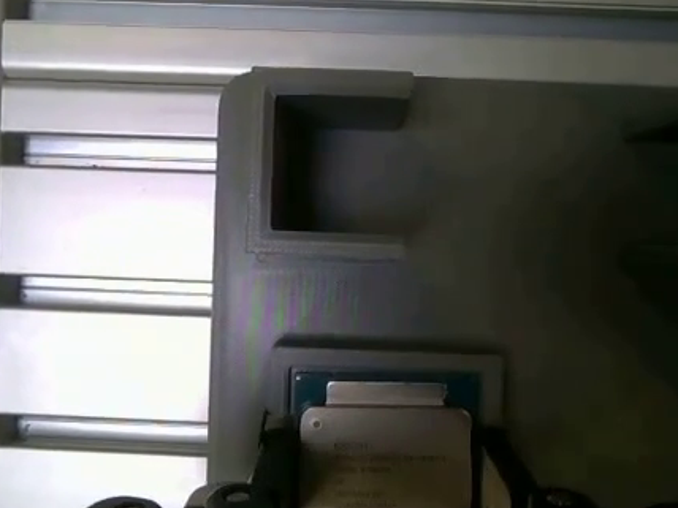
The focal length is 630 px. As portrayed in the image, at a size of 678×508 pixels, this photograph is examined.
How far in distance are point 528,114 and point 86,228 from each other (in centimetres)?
12.4

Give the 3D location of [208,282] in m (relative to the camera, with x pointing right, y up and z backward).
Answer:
(-0.036, -0.008, -0.173)

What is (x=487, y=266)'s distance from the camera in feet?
0.542

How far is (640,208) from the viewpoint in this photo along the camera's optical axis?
6.49 inches

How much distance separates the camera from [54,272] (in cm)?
17.3

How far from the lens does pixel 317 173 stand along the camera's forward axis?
0.165 meters

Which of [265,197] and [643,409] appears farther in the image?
[643,409]

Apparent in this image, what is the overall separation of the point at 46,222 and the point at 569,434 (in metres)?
0.154

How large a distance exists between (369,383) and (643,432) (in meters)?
0.076

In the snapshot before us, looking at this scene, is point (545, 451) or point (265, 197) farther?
point (545, 451)

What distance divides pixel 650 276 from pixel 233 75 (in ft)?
0.407

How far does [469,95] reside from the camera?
166mm

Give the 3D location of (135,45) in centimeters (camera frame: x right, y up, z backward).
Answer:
(-5.6, 5.7, -17.2)

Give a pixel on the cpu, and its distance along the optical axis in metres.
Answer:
(385,481), 0.153 metres

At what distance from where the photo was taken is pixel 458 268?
165 mm

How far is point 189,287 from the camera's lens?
17.4 cm

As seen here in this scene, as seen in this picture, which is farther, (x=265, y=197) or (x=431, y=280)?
(x=431, y=280)

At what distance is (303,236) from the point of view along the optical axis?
128mm
